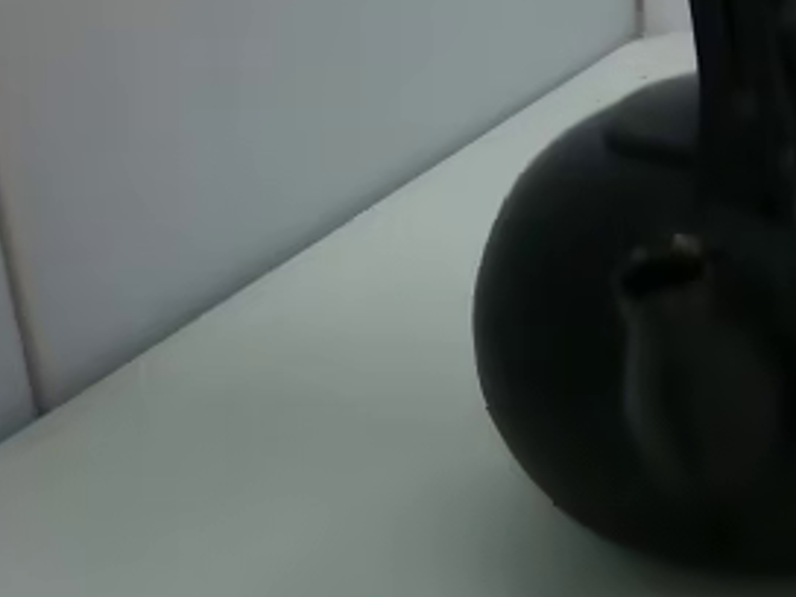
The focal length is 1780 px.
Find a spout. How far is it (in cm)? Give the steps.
Location: (700, 364)
Opposite edges: (624, 376), (779, 365)
Apparent size = √((779 − 624)² + (376 − 365)²) = 155 px
Real size ≈ 2.8 cm
Distance from the camera = focal length × real size ÷ apparent size = 1780 × 2.8 ÷ 155 = 32.2 cm
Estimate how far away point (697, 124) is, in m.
0.345
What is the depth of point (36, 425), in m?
0.497
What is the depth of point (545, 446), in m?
0.361
